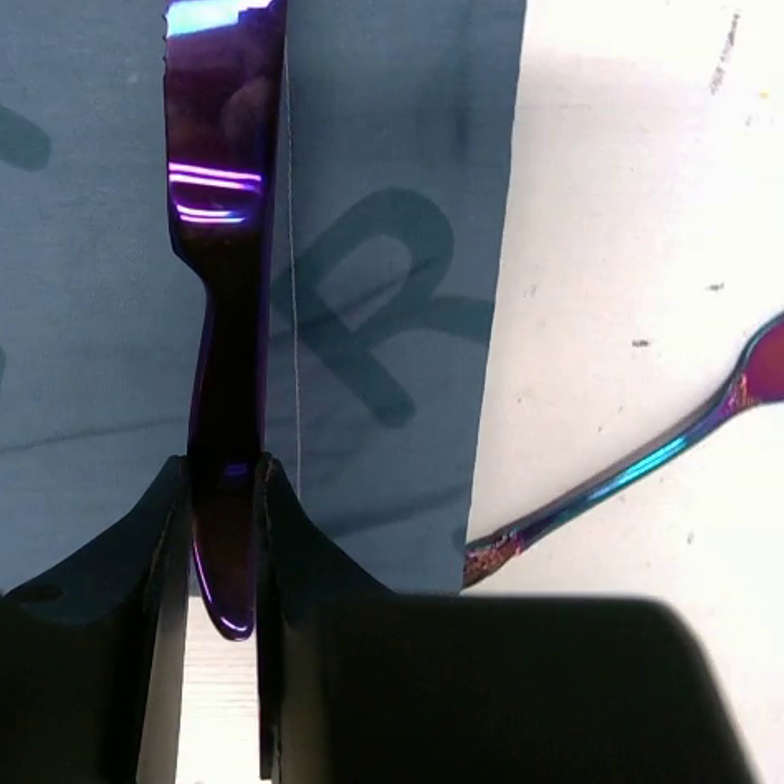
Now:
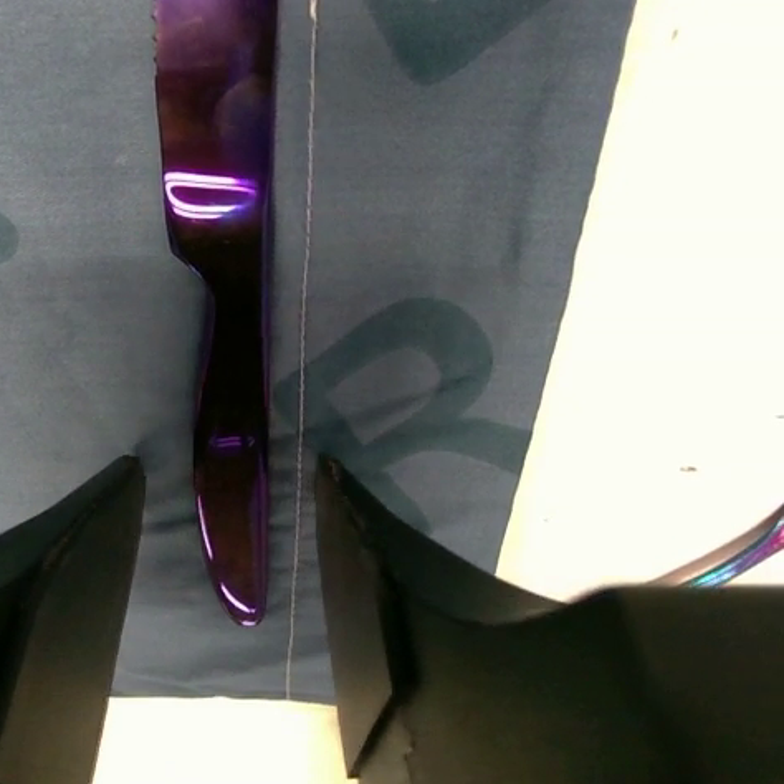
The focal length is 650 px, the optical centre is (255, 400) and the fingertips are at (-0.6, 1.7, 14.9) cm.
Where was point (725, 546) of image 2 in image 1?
[683, 418]
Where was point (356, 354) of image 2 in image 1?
[338, 246]
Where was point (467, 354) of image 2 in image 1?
[431, 237]
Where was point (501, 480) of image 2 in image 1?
[473, 353]
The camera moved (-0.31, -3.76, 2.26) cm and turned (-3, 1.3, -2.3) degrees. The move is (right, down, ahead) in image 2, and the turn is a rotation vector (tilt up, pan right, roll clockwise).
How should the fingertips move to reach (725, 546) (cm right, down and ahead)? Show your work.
Match in image 1: (683, 418)
Lens distortion: small
Corrected for the turn = (683, 418) rotated by (3, -1.3, 2.3) degrees = (661, 401)
Disparity in y = 401 - 546 = -145 px
Pixels from centre = 401 - 400 = 1 px
Depth = (focal length * move down - pixels from centre * move ahead) / disparity = (650 * (-3.76) - 1 * 2.26) / (-145) = (-2444 - 2.26) / (-145) = -2446.26 / (-145) = 16.9 cm
Right of the camera ≈ 12.4 cm
Down from the camera ≈ 3.8 cm
Offset = (right, down, depth) - fingertips = (12.4, 3.8, 16.9) - (-0.6, 1.7, 14.9) = (13.0, 2.1, 2.0) cm
If I closed now, would that point be between the fingertips? no
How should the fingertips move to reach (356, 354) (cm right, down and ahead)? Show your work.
Match in image 1: (338, 246)
Lens distortion: small
Corrected for the turn = (338, 246) rotated by (3, -1.3, 2.3) degrees = (331, 213)
Disparity in y = 213 - 354 = -141 px
Pixels from centre = 213 - 400 = -187 px
Depth = (focal length * move down - pixels from centre * move ahead) / disparity = (650 * (-3.76) - (-187) * 2.26) / (-141) = (-2444 - (-422.62)) / (-141) = -2021.38 / (-141) = 14.3 cm
Right of the camera = (x - centre x) * depth / focal length = (356 - 255) * 14.3 / 650 = 2.2 cm
Down from the camera = (y - centre y) * depth / focal length = (354 - 400) * 14.3 / 650 = -1.0 cm
Offset = (right, down, depth) - fingertips = (2.2, -1.0, 14.3) - (-0.6, 1.7, 14.9) = (2.8, -2.7, -0.6) cm
If I closed now, would that point be between the fingertips? no
